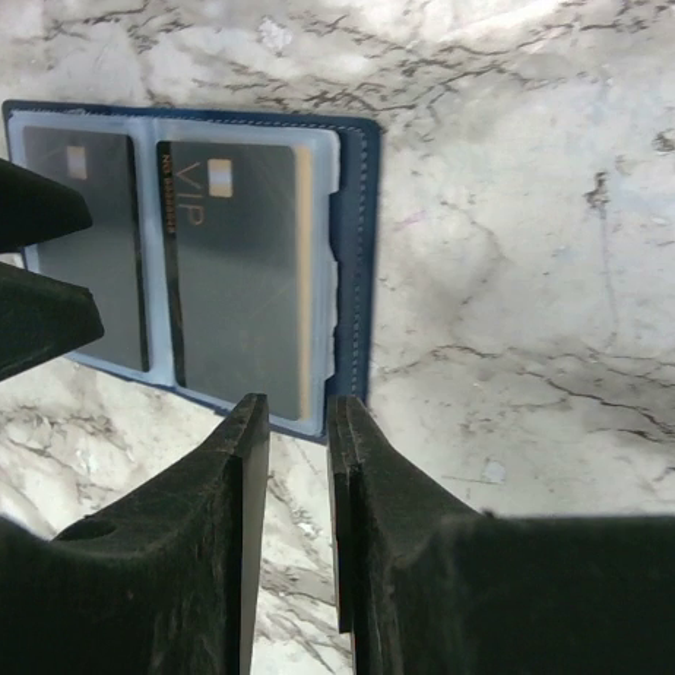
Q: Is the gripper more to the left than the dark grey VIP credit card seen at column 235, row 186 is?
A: No.
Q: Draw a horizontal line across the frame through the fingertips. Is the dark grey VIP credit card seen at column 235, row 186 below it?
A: No.
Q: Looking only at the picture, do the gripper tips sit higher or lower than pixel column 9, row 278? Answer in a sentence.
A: The gripper tips are lower in the picture.
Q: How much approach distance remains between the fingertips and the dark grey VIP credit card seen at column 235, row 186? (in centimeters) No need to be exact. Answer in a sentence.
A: The remaining forward travel before the fingers are even with the dark grey VIP credit card seen at column 235, row 186 is 7 cm.
